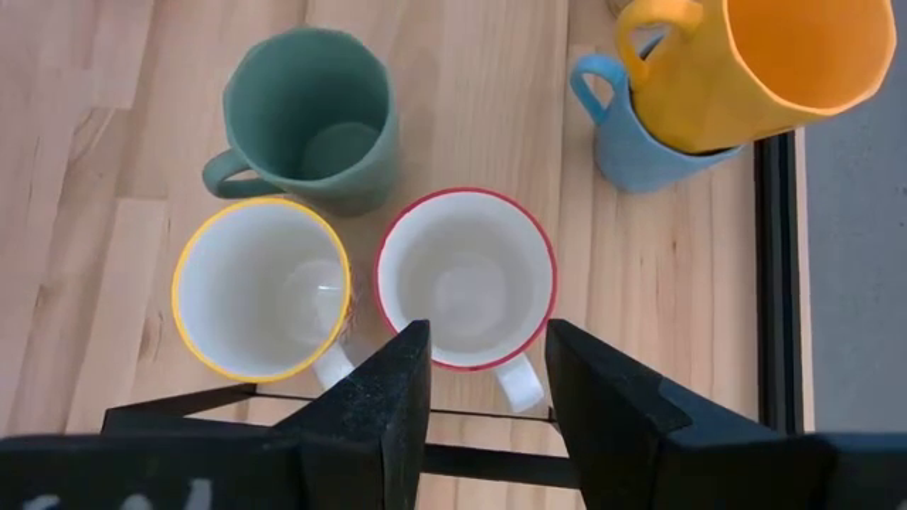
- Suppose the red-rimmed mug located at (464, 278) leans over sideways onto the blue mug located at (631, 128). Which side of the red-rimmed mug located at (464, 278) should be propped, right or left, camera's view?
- Right
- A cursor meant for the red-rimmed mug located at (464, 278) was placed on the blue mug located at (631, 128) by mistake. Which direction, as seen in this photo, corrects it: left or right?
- Left
